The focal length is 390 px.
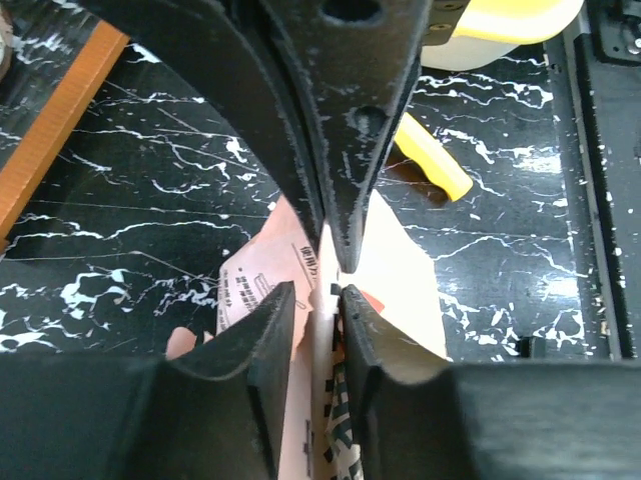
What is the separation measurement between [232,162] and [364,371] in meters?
0.255

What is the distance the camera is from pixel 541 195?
34.0 centimetres

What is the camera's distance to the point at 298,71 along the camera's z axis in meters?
0.069

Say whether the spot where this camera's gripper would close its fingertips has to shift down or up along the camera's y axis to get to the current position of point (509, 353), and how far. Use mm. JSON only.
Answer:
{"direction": "down", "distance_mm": 67}

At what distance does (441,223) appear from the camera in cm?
31.7

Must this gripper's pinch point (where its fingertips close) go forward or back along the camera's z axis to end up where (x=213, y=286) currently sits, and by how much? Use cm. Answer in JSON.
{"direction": "forward", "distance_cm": 12.5}

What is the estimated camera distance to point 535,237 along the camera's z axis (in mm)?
330

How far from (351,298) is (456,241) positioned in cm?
21.6

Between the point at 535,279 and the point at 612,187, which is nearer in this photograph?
the point at 535,279

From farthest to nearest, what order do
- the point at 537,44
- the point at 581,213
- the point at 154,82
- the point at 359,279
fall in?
1. the point at 537,44
2. the point at 581,213
3. the point at 154,82
4. the point at 359,279

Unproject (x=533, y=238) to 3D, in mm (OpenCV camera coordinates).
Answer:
(180, -4, 330)

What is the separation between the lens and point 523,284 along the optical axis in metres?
0.318

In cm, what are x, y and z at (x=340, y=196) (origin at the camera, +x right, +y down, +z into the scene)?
(0.5, -1.3, 10.7)

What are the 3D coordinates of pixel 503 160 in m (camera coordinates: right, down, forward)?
(0.159, -0.073, 0.341)

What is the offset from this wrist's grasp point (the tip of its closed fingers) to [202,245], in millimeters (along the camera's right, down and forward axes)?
(-84, -18, 131)

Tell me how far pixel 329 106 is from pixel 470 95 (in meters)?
0.322

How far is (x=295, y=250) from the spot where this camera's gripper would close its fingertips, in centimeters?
4.0

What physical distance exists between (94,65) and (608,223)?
1.435 ft

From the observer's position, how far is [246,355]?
7.9 cm

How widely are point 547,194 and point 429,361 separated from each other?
0.325 metres

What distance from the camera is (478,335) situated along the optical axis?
30.2 cm

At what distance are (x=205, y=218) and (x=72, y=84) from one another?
0.127 metres

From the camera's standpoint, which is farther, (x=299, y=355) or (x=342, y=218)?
(x=299, y=355)

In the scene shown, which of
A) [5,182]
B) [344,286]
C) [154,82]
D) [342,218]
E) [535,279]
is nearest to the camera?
[342,218]

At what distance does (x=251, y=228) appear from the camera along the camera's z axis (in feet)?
0.946

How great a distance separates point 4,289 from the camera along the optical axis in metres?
0.252

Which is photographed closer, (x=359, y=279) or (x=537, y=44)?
(x=359, y=279)
